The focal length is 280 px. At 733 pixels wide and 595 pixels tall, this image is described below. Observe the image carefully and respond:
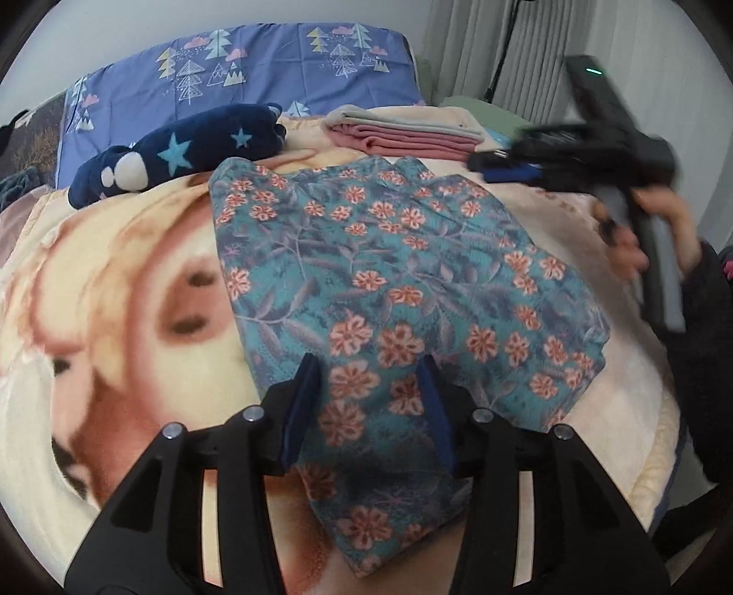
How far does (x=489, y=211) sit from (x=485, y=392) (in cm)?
14.5

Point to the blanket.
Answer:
[115, 284]

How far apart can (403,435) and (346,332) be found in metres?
0.052

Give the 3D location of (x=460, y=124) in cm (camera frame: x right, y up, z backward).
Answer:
(26.4, 46.9, -65.3)

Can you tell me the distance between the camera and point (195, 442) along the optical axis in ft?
0.214

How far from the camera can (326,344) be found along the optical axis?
0.120 meters

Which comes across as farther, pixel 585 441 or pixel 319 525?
pixel 585 441

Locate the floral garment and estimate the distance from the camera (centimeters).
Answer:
[390,284], 14.7 centimeters

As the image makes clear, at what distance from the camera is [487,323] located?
13.8 cm

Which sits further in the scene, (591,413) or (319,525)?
(591,413)

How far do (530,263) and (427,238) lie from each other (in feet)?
0.249

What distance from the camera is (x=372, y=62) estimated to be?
0.892m

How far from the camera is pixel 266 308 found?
134 mm

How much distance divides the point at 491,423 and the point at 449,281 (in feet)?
0.322

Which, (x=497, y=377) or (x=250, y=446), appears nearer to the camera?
(x=250, y=446)

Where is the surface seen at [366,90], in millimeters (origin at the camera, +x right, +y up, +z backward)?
(0, 804, -914)

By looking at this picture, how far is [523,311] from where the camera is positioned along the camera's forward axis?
148 mm

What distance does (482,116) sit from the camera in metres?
0.912

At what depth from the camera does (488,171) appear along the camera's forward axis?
203 mm
